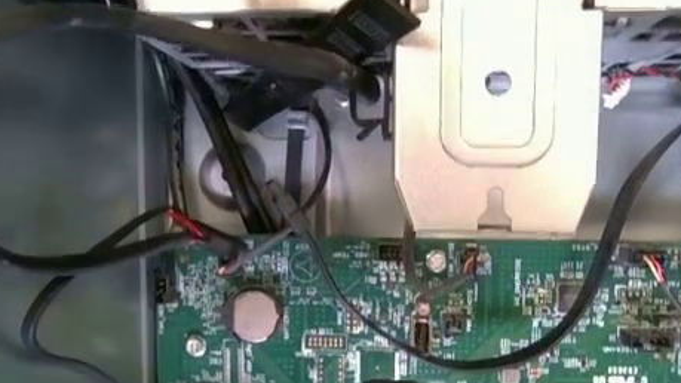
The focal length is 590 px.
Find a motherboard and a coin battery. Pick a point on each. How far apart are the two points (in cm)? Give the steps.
Motherboard: at (540, 322), depth ≈ 22.5 cm
Coin battery: at (254, 312), depth ≈ 22.8 cm
Difference in the image plane ≈ 11.1 cm
Depth difference = 22.8 - 22.5 = 0.3 cm
Straight-line distance = √(difference in the image plane² + depth difference²) = √(11.1² + 0.3²) = 11.1 cm
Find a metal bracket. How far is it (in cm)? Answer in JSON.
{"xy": [497, 98], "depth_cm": 13.9}
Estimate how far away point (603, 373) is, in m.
0.225
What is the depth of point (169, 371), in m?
0.238
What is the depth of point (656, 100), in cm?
22.9
